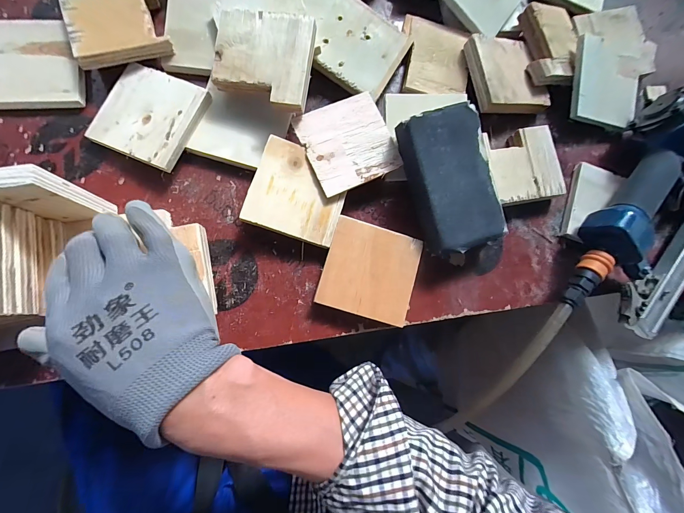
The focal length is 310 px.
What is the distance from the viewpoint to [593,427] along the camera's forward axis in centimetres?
35.7

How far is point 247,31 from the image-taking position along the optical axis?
291 mm

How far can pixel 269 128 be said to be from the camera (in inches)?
12.65

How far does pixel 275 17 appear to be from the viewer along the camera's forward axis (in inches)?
11.41

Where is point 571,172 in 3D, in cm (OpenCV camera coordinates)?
(26.7, -9.8, 35.6)

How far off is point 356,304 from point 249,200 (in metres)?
0.14

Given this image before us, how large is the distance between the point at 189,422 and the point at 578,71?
0.49m

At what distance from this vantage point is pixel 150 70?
0.31m

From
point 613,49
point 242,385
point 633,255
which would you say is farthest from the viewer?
point 613,49

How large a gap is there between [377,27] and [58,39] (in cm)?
32.4

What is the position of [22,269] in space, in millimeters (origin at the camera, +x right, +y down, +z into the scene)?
(-241, 10, 231)

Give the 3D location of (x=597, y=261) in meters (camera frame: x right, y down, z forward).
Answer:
(0.248, 0.005, 0.298)

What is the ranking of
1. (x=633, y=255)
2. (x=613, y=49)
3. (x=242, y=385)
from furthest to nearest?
(x=613, y=49), (x=633, y=255), (x=242, y=385)

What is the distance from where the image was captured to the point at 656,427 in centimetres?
37.9

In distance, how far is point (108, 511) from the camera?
0.35 meters

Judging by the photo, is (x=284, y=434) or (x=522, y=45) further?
(x=522, y=45)

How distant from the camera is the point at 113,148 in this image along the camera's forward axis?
29.7 centimetres

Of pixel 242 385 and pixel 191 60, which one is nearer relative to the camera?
pixel 242 385

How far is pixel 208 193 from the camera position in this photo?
0.31m

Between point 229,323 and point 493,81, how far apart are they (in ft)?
1.21

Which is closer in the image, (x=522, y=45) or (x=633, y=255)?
(x=633, y=255)

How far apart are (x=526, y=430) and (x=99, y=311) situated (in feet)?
1.98
